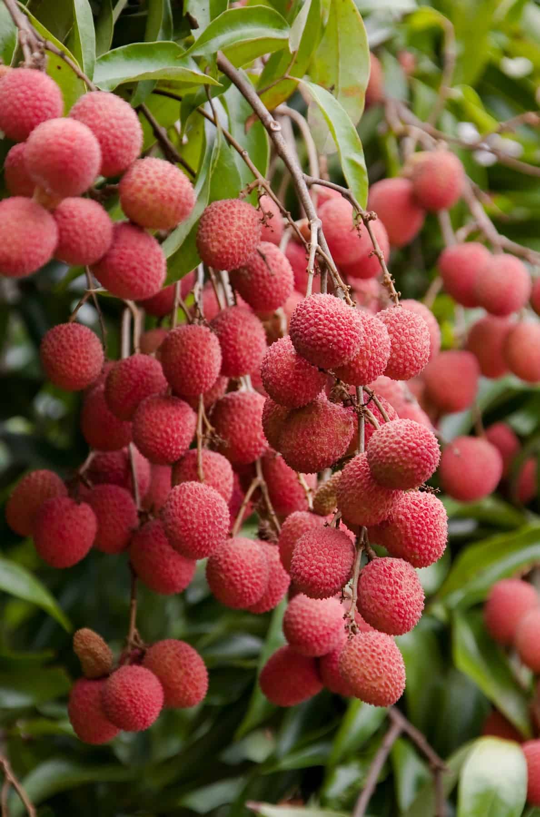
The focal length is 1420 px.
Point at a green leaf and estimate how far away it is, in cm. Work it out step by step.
Pixel: (148, 66)
Endpoints: (96, 65), (218, 82)
Apparent span = √((218 − 96)² + (82 − 65)²) = 123 px
Real span ≈ 5.5 cm
Distance = focal length × real span ÷ apparent span = 1420 × 5.5 ÷ 123 = 63.5 cm
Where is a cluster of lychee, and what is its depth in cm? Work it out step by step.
Pixel: (131, 686)
Endpoints: (68, 702), (205, 666)
Apparent span = √((205 − 68)² + (702 − 666)²) = 142 px
Real span ≈ 7.0 cm
Distance = focal length × real span ÷ apparent span = 1420 × 7.0 ÷ 142 = 70.0 cm
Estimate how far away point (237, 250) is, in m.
0.63
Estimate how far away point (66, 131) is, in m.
0.54
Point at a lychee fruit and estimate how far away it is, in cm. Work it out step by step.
Pixel: (110, 129)
Endpoints: (91, 91), (129, 165)
Apparent span = √((129 − 91)² + (165 − 91)²) = 83 px
Real span ≈ 3.3 cm
Distance = focal length × real span ÷ apparent span = 1420 × 3.3 ÷ 83 = 56.5 cm
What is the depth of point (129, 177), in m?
0.58
